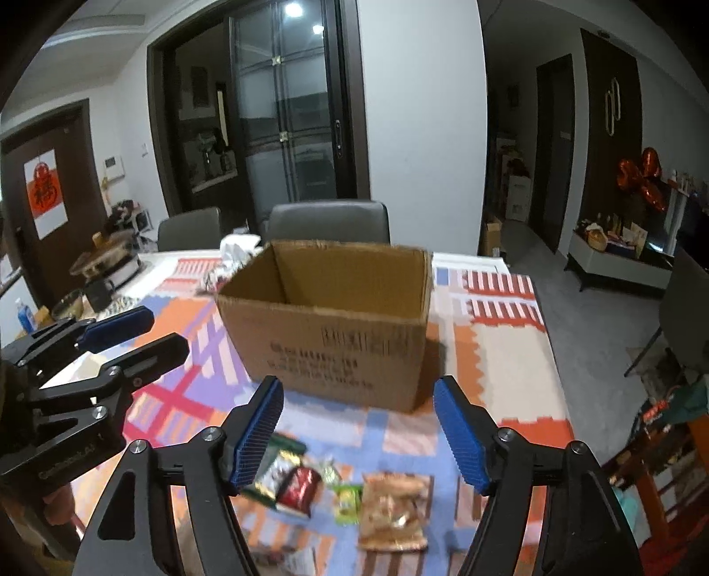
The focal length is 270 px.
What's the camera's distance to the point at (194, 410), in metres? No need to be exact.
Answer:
approx. 0.33 metres
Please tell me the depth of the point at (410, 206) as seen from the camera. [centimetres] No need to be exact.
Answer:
approx. 136 centimetres
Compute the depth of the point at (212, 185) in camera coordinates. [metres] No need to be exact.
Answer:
approx. 2.05 metres
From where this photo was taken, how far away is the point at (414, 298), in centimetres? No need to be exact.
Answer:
approx. 38 centimetres
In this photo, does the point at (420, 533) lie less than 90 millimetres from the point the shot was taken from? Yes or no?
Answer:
no
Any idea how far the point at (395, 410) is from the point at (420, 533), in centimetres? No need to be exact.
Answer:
approx. 16 centimetres
